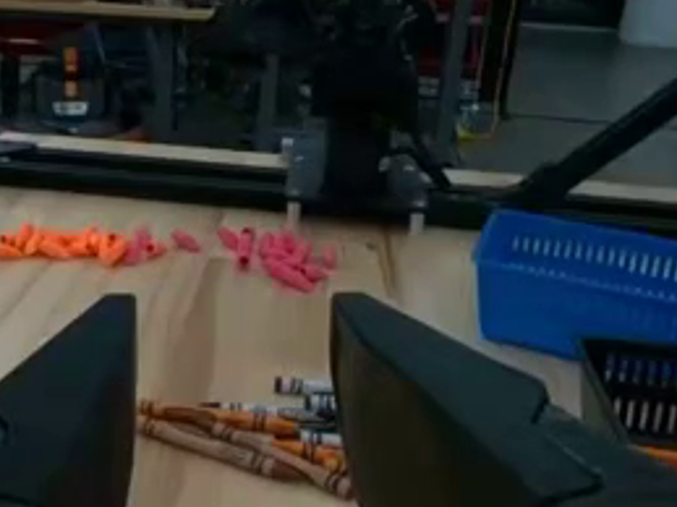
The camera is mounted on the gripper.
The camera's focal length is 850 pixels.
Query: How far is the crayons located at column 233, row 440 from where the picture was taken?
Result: 44.4 centimetres
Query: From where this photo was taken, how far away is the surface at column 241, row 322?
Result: 57.1 centimetres
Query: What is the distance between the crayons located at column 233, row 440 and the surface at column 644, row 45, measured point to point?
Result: 539.7 centimetres
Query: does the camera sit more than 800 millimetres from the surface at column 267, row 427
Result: no
